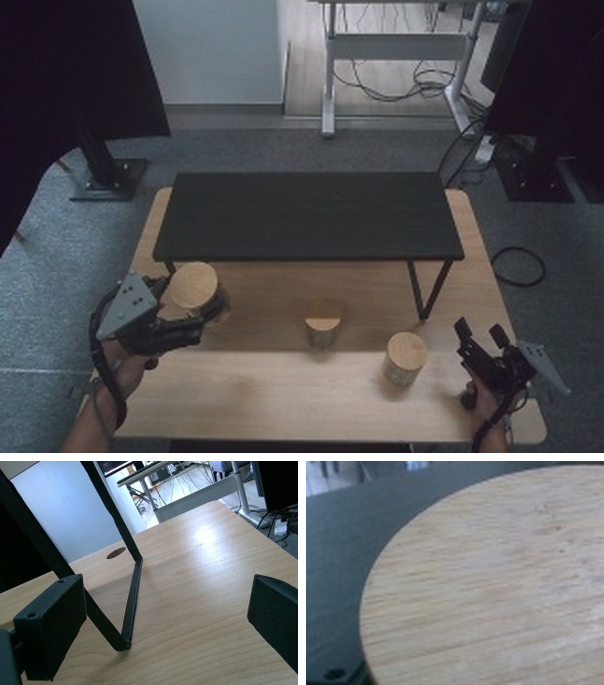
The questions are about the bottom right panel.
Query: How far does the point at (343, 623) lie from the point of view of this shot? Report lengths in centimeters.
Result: 18.2 cm.
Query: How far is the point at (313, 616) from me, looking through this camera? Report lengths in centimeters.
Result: 18.9 cm.
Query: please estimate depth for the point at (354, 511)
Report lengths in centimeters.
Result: 30.3 cm.
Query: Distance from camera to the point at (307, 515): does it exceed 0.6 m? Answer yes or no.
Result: No.
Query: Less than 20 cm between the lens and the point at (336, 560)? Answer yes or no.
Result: No.
